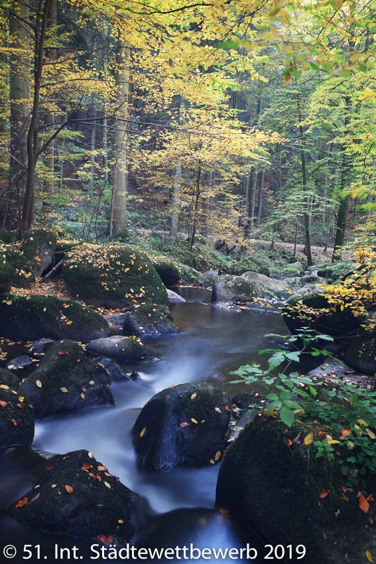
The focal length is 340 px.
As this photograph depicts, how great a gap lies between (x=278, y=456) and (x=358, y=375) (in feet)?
12.7

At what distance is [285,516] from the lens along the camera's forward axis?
2549 mm

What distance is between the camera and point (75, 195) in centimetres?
1483

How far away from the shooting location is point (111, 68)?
898cm

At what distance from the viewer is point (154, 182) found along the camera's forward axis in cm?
1631

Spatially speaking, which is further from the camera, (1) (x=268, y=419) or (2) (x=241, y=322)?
(2) (x=241, y=322)

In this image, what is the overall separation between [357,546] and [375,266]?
288 centimetres

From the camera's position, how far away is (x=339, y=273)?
35.2 ft

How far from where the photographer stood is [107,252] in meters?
9.48

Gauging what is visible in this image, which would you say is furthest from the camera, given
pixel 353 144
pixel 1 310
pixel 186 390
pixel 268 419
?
pixel 353 144

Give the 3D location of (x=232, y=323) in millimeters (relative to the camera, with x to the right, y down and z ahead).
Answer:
(1313, 1225, 9961)

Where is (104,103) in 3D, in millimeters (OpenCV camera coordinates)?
(-2782, -5950, 11219)

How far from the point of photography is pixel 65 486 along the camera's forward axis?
2855 mm

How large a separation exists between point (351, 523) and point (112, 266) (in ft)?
25.7

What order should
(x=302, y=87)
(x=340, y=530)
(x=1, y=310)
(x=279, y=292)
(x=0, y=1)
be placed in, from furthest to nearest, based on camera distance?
(x=302, y=87), (x=279, y=292), (x=0, y=1), (x=1, y=310), (x=340, y=530)

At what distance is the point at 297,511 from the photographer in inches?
98.3

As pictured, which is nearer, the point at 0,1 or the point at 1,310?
the point at 1,310

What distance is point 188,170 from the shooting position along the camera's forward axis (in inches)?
706

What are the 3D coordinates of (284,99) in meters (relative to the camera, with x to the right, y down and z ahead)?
(4.55, -8.55, 15.84)

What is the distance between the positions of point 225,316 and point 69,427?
6.72 metres

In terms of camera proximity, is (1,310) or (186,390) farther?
(1,310)

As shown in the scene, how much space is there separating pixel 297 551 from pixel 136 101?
18.6 metres

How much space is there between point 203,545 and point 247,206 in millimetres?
22228
